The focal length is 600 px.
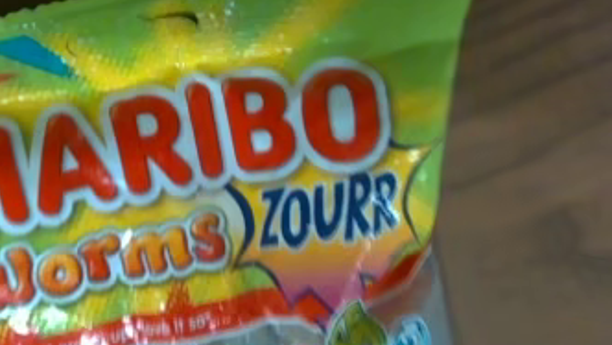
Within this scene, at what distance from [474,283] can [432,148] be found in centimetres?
5.2

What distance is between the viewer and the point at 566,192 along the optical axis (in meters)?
0.181

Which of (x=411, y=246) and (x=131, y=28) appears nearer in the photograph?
(x=131, y=28)

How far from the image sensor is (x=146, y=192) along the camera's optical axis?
13.7 centimetres

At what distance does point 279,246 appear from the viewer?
0.473 ft

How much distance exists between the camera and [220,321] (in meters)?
0.145

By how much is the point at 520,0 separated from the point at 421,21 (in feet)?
0.114

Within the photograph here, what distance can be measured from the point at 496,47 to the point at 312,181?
63 millimetres

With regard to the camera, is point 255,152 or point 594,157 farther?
point 594,157

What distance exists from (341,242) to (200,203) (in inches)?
1.37

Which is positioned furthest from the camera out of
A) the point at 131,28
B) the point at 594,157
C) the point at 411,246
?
the point at 594,157

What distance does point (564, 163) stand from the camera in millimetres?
179

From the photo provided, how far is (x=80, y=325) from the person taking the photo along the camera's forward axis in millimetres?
137

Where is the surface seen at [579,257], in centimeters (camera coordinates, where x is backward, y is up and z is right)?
(-18.6, -2.5, 7.6)

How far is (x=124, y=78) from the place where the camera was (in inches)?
5.22

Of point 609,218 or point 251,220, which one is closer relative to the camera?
point 251,220

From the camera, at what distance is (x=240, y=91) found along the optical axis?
0.140 meters

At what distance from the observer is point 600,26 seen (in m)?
0.172

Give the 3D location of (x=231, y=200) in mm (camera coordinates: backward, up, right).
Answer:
(-142, -7, -18)

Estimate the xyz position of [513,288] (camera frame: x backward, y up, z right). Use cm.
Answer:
(-18.6, -3.4, 5.9)

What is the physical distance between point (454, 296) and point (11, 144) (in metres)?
0.130

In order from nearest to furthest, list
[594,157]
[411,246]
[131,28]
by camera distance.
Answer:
[131,28] → [411,246] → [594,157]

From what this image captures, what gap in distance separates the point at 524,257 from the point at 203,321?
0.314 feet
